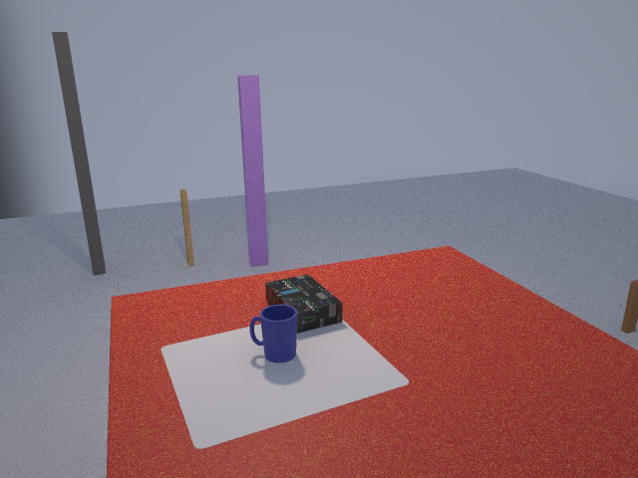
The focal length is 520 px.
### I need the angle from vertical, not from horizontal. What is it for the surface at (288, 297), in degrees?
~89 degrees

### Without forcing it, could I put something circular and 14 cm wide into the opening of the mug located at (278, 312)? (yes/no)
no

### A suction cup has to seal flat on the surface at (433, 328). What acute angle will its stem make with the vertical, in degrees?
~0 degrees

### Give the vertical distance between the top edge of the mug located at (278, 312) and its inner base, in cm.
~10 cm

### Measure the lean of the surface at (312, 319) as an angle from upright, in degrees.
~0 degrees

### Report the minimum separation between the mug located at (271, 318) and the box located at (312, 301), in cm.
~6 cm

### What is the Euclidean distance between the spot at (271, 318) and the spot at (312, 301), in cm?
~16 cm

